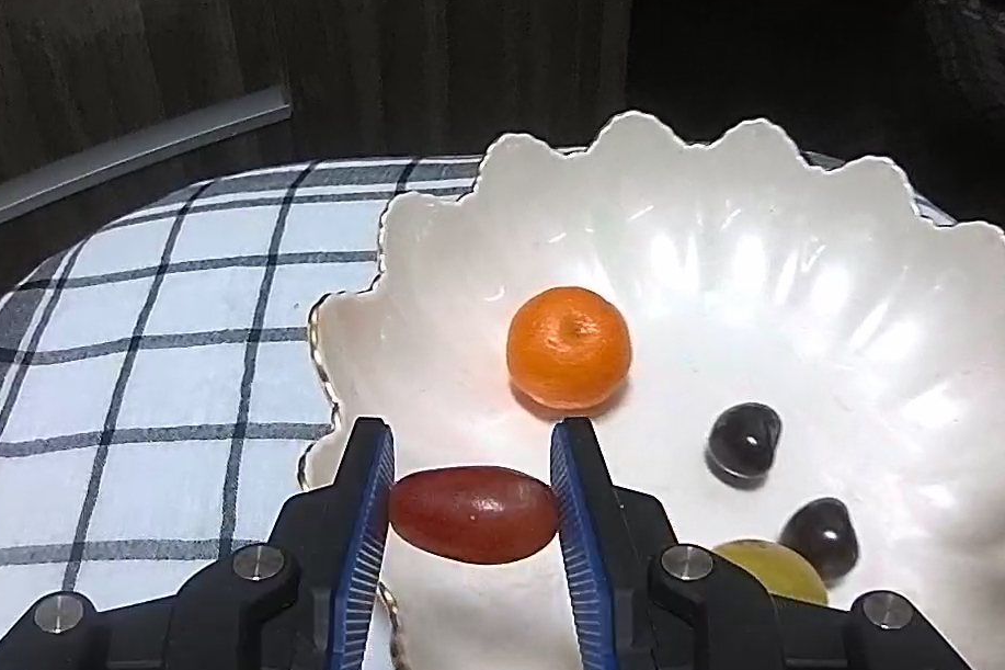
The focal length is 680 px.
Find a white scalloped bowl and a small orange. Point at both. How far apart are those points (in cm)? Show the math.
White scalloped bowl: at (894, 223), depth: about 26.1 cm
Small orange: at (569, 347), depth: about 23.5 cm
Gap across the image: about 16.4 cm
Depth gap = 26.1 - 23.5 = 2.6 cm
Distance = sqrt(gap across the image^2 + depth gap^2) = sqrt(16.4^2 + 2.6^2) = 16.6 cm
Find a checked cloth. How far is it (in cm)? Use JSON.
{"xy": [148, 351], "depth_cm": 28.4}
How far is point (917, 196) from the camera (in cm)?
36.0
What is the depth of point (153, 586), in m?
0.198
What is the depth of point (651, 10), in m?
0.707
